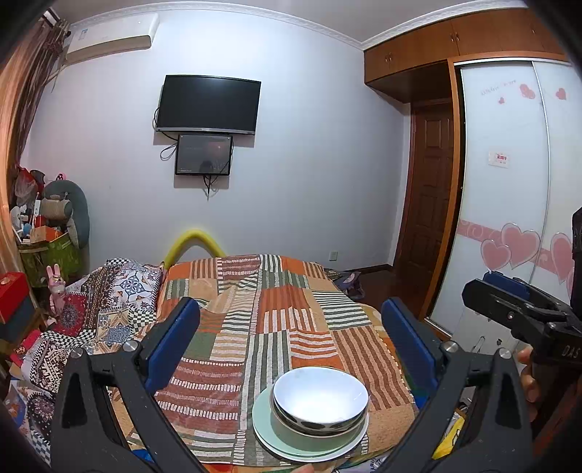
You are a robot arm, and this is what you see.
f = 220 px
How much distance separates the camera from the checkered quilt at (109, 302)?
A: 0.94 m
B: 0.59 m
B
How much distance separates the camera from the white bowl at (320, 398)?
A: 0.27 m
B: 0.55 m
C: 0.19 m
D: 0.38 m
A
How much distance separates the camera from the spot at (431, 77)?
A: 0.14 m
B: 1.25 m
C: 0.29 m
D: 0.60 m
B
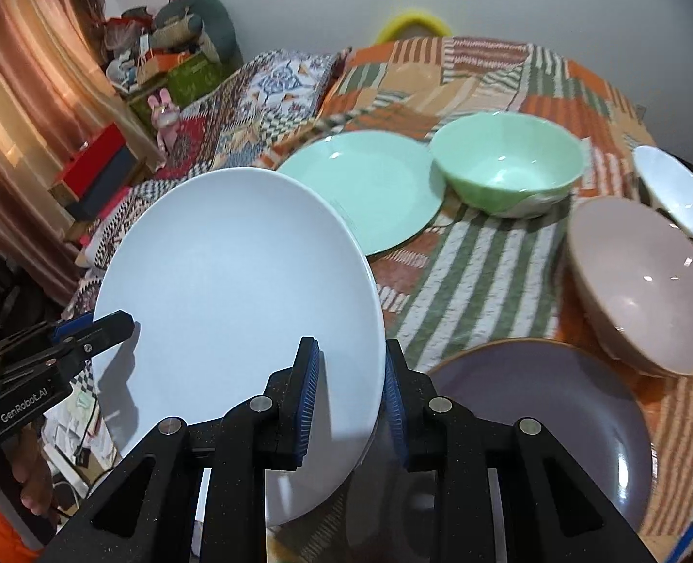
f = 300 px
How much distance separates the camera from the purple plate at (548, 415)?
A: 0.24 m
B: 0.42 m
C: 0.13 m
C
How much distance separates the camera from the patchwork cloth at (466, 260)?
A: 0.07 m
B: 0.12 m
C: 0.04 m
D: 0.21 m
D
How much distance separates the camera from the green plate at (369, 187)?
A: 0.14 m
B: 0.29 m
B
